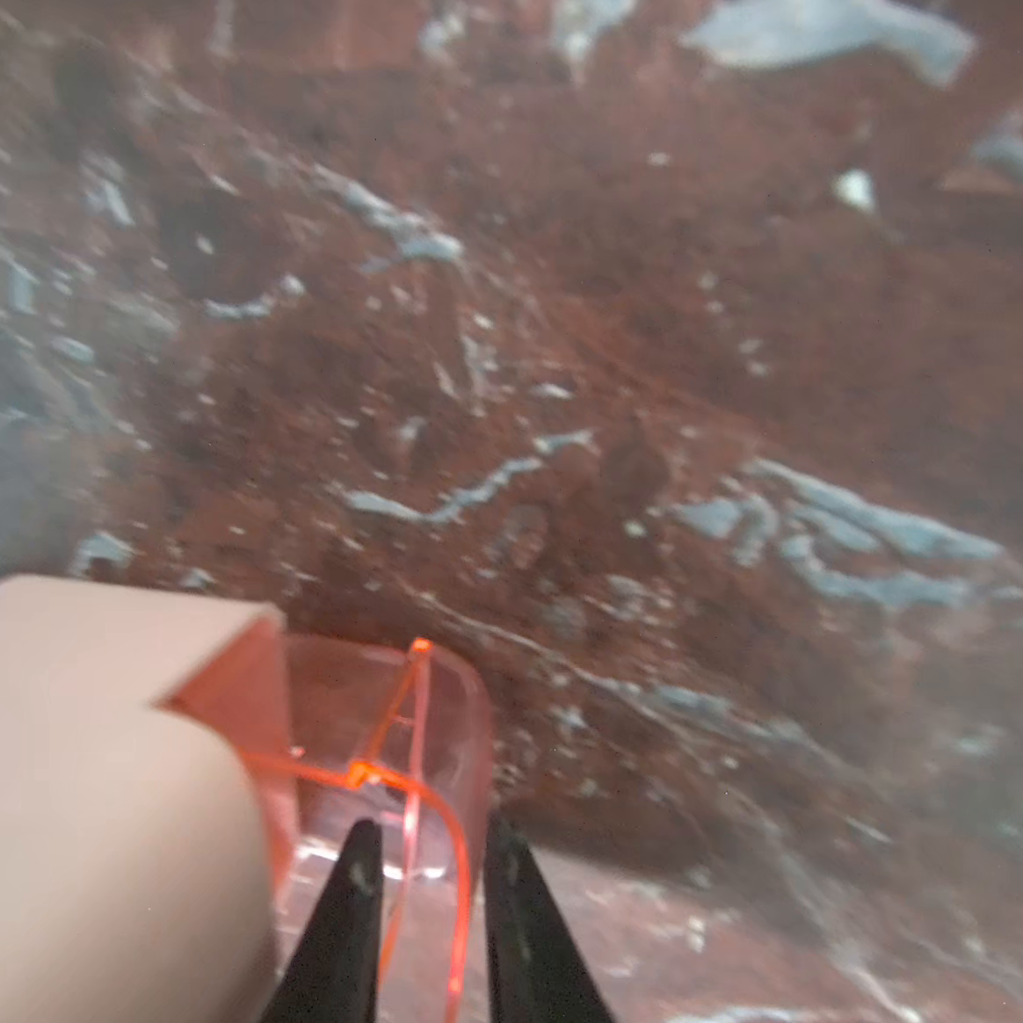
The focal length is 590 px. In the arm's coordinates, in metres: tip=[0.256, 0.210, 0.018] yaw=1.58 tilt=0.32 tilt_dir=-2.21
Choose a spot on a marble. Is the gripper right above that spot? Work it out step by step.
Marble: pixel (399, 313)
Where the gripper would land: (444, 812)
Gap right in the image ≈ -0.007 m
Gap up in the image ≈ 0.077 m
Image right, in the arm's axes = (cos(yaw), sin(yaw)) = (cos(1.58), sin(1.58)) = (-0.009, 1.000)
Image up, in the arm's axes = (-sin(yaw), cos(yaw)) = (-1.000, -0.009)
Move = gap right × image right + gap up × image up = -0.007 × (-0.009, 1.000) + 0.077 × (-1.000, -0.009) = (-0.077, -0.008) m
Target = tip + move = (0.256, 0.210) + (-0.077, -0.008) = (0.179, 0.202) m
Distance to move = √((-0.077)² + (-0.008)²) = 0.077 m
Lined up (within 0.02 m)? 0.077 ≥ 0.02, so no
